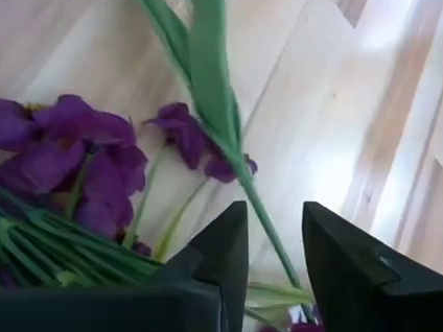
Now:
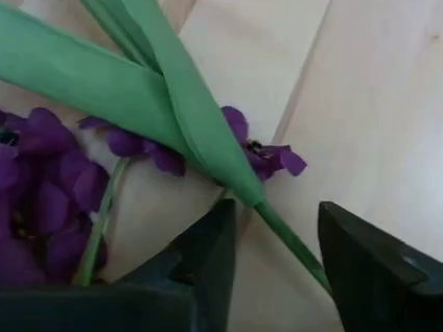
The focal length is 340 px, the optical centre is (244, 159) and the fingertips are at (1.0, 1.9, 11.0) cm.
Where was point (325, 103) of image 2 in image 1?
[266, 130]
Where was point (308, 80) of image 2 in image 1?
[257, 115]
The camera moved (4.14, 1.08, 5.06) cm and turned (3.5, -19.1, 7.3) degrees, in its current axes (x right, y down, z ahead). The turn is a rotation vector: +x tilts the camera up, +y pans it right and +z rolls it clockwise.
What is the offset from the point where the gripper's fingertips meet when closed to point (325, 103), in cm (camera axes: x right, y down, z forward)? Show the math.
In image 1: (266, 130)
Lens distortion: small
With the camera's turn undone = (266, 130) rotated by (-3.5, 19.1, -7.3) degrees = (383, 139)
Disparity in x = 383 - 325 = 58 px
Pixels from centre = 383 - 244 = 139 px
Depth = (focal length * move right - pixels from centre * move ahead) / disparity = (340 * 4.14 - 139 * 5.06) / 58 = (1407.6 - 703.34) / 58 = 704.26 / 58 = 12.1 cm
Right of the camera = (x - centre x) * depth / focal length = (325 - 244) * 12.1 / 340 = 2.9 cm
Down from the camera = (y - centre y) * depth / focal length = (103 - 159) * 12.1 / 340 = -2.0 cm
From the fingertips = (right, down, depth) - fingertips = (2.9, -2.0, 12.1) - (1.0, 1.9, 11.0) = (1.9, -3.9, 1.1) cm
Between the fingers? no
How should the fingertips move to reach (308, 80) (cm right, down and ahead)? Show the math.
In image 1: (257, 115)
Lens distortion: small
With the camera's turn undone = (257, 115) rotated by (-3.5, 19.1, -7.3) degrees = (371, 125)
Disparity in x = 371 - 308 = 63 px
Pixels from centre = 371 - 244 = 127 px
Depth = (focal length * move right - pixels from centre * move ahead) / disparity = (340 * 4.14 - 127 * 5.06) / 63 = (1407.6 - 642.62) / 63 = 764.98 / 63 = 12.1 cm
Right of the camera = (x - centre x) * depth / focal length = (308 - 244) * 12.1 / 340 = 2.3 cm
Down from the camera = (y - centre y) * depth / focal length = (80 - 159) * 12.1 / 340 = -2.8 cm
From the fingertips = (right, down, depth) - fingertips = (2.3, -2.8, 12.1) - (1.0, 1.9, 11.0) = (1.3, -4.7, 1.1) cm
Between the fingers? no
